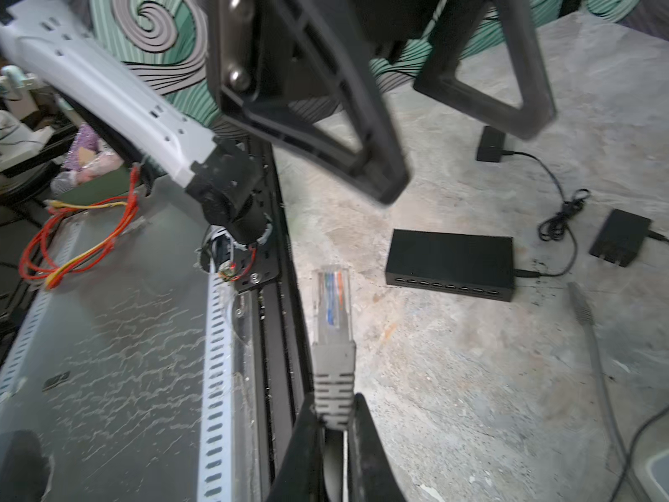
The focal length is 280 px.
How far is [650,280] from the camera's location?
292 mm

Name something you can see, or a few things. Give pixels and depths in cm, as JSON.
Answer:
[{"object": "plug", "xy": [333, 299], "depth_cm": 8.6}, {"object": "black power adapter", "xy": [620, 236], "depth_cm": 29.8}, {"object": "switch", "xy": [448, 256], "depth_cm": 33.7}]

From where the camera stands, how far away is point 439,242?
35.1 centimetres

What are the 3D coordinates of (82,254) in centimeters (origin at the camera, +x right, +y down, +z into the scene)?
(-47.2, 0.7, 52.8)

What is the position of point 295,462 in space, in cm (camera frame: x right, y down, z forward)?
(-0.9, 4.5, 6.6)

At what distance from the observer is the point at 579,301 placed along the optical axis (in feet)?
0.982

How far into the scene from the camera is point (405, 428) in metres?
0.279

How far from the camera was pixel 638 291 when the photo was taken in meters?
0.289

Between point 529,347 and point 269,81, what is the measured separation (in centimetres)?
32.6

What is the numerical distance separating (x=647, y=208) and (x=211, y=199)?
523mm

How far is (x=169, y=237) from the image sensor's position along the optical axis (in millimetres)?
535

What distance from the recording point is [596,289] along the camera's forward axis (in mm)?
301

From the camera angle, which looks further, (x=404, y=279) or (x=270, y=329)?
(x=270, y=329)

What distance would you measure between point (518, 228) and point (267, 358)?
35.5cm

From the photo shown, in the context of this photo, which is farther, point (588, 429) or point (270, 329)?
point (270, 329)

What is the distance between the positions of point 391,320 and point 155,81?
0.606 m

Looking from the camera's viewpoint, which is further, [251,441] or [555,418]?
[251,441]

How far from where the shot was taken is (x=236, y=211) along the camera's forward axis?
0.378 m
